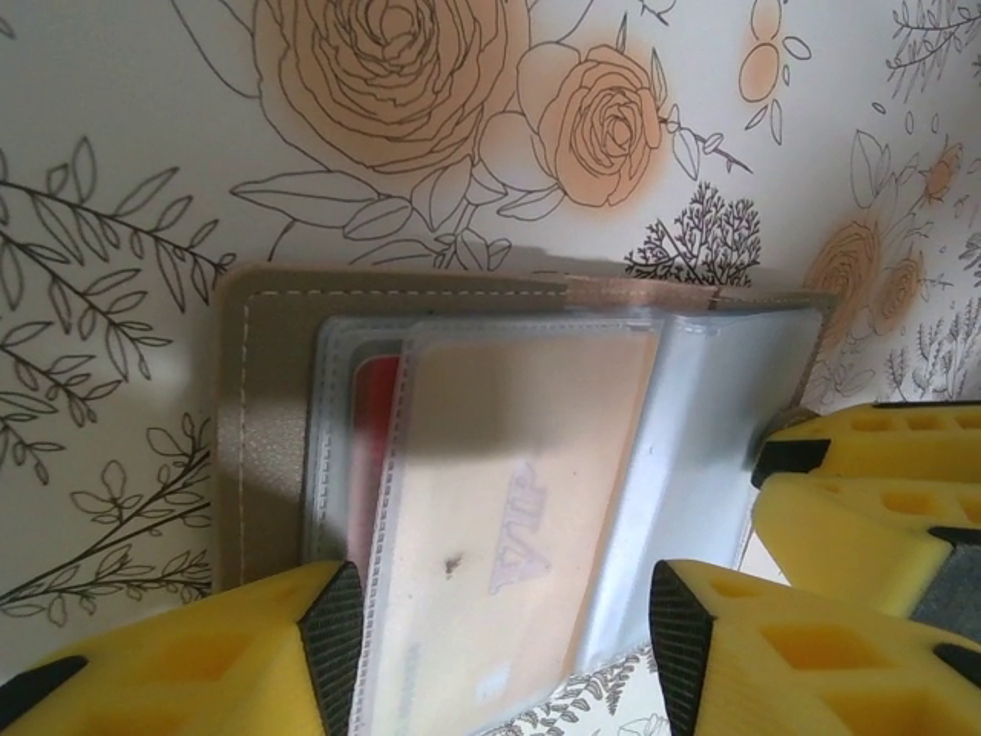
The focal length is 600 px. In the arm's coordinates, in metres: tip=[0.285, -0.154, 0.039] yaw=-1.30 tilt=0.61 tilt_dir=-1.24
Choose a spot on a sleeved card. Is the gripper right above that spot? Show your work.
Sleeved card: pixel (506, 460)
Spot straight below the gripper: (456, 536)
Error right in the picture ≈ 0.010 m
Error up in the picture ≈ 0.012 m
Picture right, in the arm's axes = (cos(yaw), sin(yaw)) = (cos(-1.30), sin(-1.30)) = (0.267, -0.964)
Picture up, in the arm's axes = (-sin(yaw), cos(yaw)) = (0.964, 0.267)
Move = error right × picture right + error up × picture up = 0.010 × (0.267, -0.964) + 0.012 × (0.964, 0.267) = (0.014, -0.006) m
Goal = tip + move = (0.285, -0.154) + (0.014, -0.006) = (0.299, -0.160) m
Length of the move = √(0.014² + (-0.006)²) = 0.015 m
Lined up (within 0.02 m)? 0.015 < 0.02, so yes
